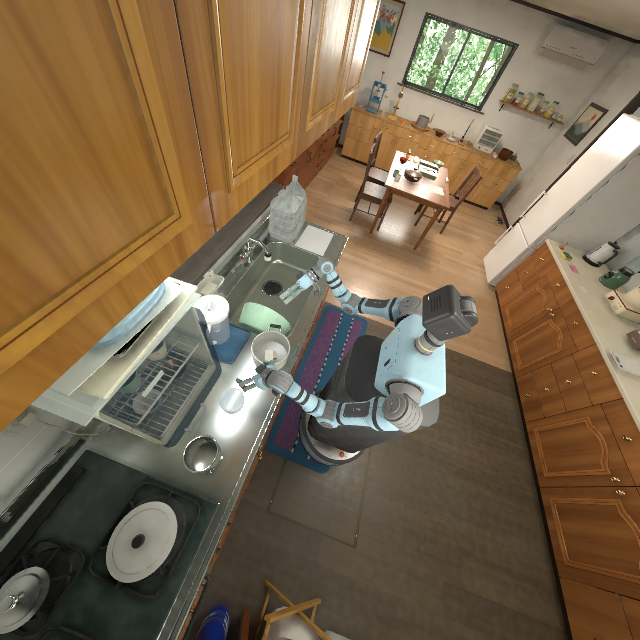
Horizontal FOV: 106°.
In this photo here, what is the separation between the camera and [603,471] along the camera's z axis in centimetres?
152.4

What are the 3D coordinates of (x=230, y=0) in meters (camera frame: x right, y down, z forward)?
(-0.120, -0.427, 0.318)

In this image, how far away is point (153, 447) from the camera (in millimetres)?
898

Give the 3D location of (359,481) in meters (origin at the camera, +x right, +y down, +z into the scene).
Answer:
(0.283, 1.158, 1.706)

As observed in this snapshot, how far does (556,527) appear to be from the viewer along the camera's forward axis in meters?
1.645

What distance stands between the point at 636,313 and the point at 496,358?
1.058 meters

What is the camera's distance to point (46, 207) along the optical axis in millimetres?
216

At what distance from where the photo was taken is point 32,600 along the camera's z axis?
61.5 centimetres

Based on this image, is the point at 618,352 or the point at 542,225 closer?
the point at 618,352

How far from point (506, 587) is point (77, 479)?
2451mm

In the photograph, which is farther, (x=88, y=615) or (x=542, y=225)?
(x=542, y=225)

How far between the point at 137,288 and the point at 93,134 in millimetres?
184

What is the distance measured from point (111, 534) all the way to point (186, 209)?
3.353ft

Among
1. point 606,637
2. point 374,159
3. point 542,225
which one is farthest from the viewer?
point 374,159

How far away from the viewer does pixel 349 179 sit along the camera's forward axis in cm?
446.5

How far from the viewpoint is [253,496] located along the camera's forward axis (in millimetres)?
1540

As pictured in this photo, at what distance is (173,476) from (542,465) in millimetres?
2565

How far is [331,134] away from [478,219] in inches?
124.53

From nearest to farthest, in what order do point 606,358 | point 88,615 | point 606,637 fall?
1. point 88,615
2. point 606,637
3. point 606,358

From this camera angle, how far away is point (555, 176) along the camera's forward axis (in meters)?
3.856

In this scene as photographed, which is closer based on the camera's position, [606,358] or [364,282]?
[606,358]

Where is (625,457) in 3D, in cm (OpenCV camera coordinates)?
(186.6, 84.0, 145.4)

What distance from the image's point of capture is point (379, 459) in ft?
5.954
